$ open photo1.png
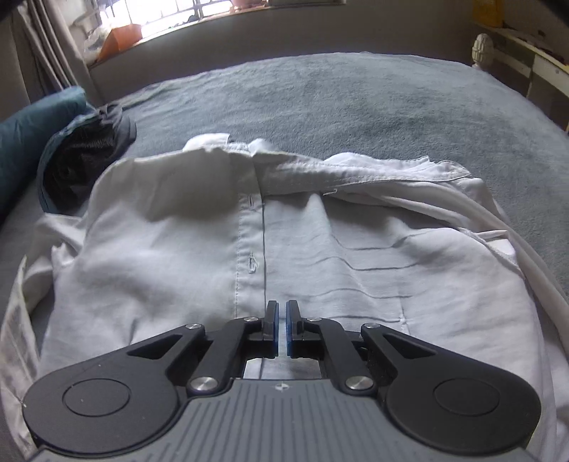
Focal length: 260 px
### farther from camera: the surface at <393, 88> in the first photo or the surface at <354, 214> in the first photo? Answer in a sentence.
Comparing the surface at <354, 214> in the first photo and the surface at <393, 88> in the first photo, the more distant object is the surface at <393, 88> in the first photo.

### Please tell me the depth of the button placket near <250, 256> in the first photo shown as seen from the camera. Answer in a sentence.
From where the picture was taken, the button placket near <250, 256> in the first photo shown is about 21.8 centimeters away.

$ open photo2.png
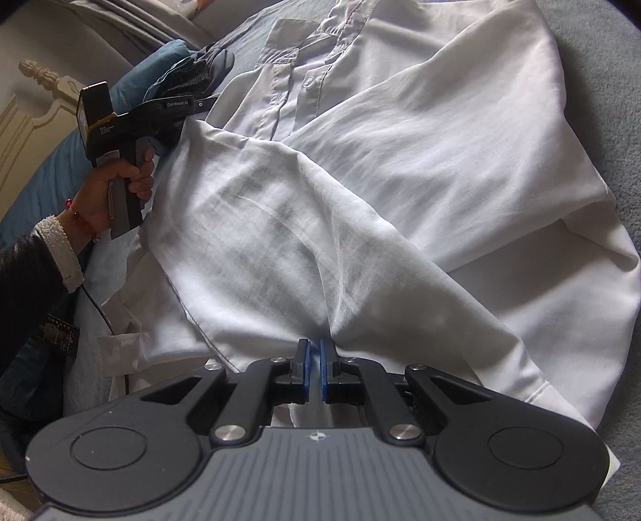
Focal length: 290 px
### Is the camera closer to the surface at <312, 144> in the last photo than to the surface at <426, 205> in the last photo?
No.

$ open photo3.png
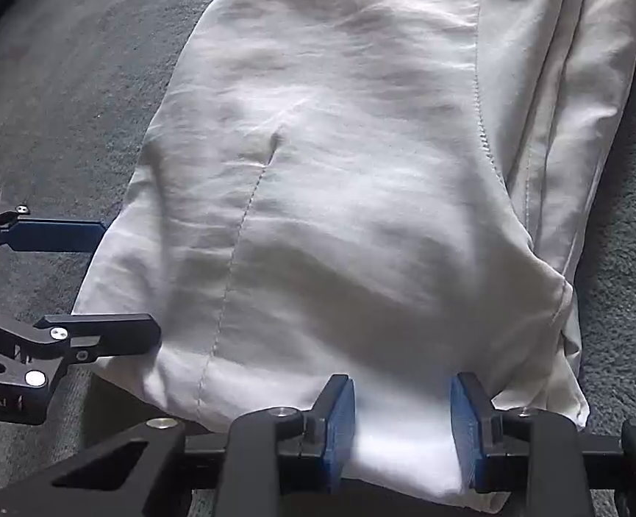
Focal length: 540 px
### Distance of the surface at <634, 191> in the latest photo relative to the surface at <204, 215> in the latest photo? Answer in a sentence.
The distance separating the surface at <204, 215> in the latest photo and the surface at <634, 191> in the latest photo is roughly 16.9 centimeters.

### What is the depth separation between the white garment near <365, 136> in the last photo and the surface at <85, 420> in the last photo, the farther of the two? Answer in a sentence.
The offset in depth of the surface at <85, 420> in the last photo relative to the white garment near <365, 136> in the last photo is 3.2 centimeters.

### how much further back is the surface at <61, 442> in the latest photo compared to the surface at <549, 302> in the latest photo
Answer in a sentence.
Behind the surface at <549, 302> in the latest photo, at a greater camera distance, sits the surface at <61, 442> in the latest photo, by 9.2 centimeters.

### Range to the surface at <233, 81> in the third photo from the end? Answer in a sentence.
The range from the camera to the surface at <233, 81> in the third photo from the end is 51.9 centimeters.

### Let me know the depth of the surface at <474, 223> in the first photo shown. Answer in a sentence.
The surface at <474, 223> in the first photo shown appears at a camera distance of 17.6 centimeters.

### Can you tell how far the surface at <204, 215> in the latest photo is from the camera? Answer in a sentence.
The camera sees the surface at <204, 215> in the latest photo at a depth of 23.0 centimeters.

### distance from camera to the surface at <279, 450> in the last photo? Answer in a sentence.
The camera is separated from the surface at <279, 450> in the last photo by 8.6 centimeters.

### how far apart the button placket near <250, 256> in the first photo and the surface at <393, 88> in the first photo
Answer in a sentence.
Measured point to point, the button placket near <250, 256> in the first photo and the surface at <393, 88> in the first photo are 43.0 centimeters apart.

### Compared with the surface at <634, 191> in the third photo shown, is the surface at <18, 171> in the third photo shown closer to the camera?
No.

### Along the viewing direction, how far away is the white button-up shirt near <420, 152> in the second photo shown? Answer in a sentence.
The distance between the lens and the white button-up shirt near <420, 152> in the second photo shown is 13.5 centimeters.

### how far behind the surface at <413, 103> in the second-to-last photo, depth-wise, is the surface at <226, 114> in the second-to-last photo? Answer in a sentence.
Relative to the surface at <413, 103> in the second-to-last photo, the surface at <226, 114> in the second-to-last photo is further back by 17.0 centimeters.

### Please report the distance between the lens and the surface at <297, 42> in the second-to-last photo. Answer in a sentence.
By my estimate, the surface at <297, 42> in the second-to-last photo is 28.6 centimeters from the camera.

